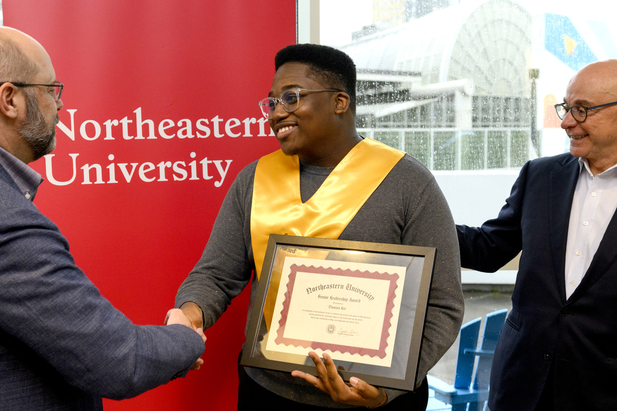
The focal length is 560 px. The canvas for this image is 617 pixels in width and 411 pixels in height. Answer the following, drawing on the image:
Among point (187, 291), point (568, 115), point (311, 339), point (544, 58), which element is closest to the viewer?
point (311, 339)

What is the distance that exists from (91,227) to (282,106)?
946 mm

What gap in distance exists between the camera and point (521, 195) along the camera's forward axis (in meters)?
2.21

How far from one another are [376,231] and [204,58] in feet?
3.52

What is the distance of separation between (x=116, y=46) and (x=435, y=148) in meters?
1.71

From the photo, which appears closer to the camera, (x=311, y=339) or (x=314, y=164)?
(x=311, y=339)

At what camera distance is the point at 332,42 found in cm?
289

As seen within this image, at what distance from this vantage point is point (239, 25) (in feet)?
7.35

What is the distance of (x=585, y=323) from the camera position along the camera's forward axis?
1847 millimetres

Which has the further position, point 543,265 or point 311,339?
point 543,265

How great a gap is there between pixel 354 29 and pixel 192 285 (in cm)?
177

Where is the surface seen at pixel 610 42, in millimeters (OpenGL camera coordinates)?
(1633, 884, -3124)

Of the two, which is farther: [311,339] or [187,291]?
[187,291]

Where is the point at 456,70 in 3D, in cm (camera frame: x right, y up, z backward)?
(78, 71, -302)

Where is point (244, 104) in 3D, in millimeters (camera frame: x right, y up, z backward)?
(-257, 407, -2269)

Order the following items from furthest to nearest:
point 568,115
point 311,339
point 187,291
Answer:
point 568,115 → point 187,291 → point 311,339

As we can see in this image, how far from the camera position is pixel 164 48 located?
217cm

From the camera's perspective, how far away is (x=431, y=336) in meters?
1.54

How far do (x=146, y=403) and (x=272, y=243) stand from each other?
3.58 feet

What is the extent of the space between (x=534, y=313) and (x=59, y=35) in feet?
6.43

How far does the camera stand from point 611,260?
5.97 ft

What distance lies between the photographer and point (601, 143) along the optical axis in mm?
1970

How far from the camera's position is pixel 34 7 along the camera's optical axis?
2025 mm
